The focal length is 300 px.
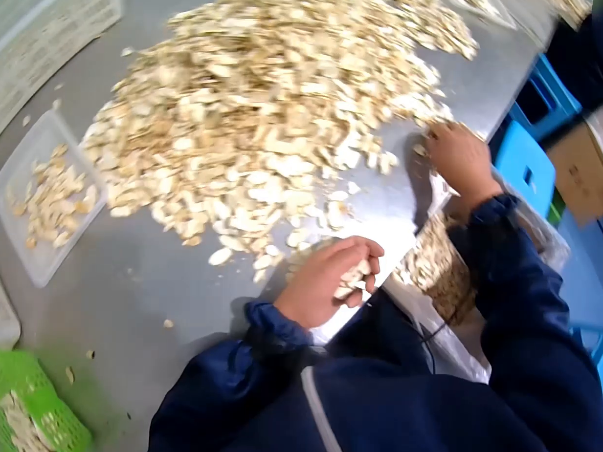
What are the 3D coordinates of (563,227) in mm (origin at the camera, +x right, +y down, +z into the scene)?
(1483, -4, 1223)

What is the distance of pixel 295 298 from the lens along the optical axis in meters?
0.335

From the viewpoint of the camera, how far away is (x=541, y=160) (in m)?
0.773

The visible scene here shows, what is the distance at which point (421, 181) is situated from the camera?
1.509 feet

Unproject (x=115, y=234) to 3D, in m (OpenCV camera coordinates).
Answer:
(-0.270, 0.011, 0.378)

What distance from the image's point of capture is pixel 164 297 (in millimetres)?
372

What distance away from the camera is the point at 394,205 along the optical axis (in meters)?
0.435

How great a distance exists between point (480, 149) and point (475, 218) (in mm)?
111

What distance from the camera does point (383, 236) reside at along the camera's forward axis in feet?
1.383

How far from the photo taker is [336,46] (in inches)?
16.34

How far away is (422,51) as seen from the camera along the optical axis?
516 millimetres

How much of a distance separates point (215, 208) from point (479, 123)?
509mm

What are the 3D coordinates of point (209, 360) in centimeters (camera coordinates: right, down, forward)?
(-10.9, 15.8, 32.0)

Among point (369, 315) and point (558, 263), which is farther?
point (558, 263)

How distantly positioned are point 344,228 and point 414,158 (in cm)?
17.4

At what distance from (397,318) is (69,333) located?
53.9cm

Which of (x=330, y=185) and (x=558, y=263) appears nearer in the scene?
(x=330, y=185)

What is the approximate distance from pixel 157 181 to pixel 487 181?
1.518 ft

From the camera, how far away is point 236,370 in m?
0.304

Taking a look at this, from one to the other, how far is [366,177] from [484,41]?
0.568 metres
